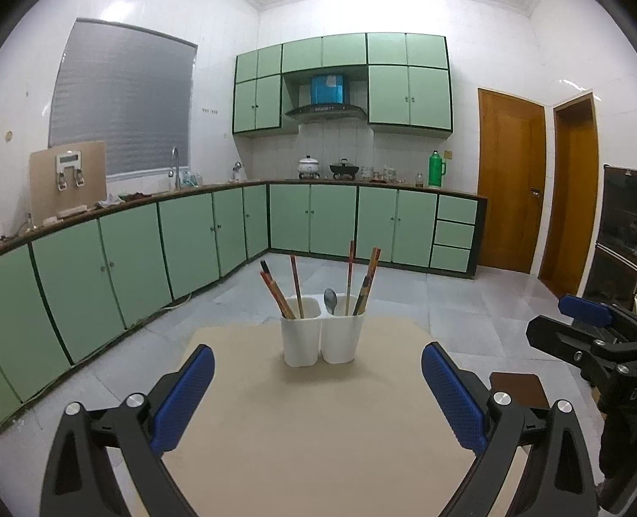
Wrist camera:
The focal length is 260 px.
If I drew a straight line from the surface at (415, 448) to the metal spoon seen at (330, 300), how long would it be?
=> 307 millimetres
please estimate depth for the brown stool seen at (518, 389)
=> 627 millimetres
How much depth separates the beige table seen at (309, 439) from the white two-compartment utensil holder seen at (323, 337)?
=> 142 millimetres
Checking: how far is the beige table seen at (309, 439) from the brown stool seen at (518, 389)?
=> 820 millimetres
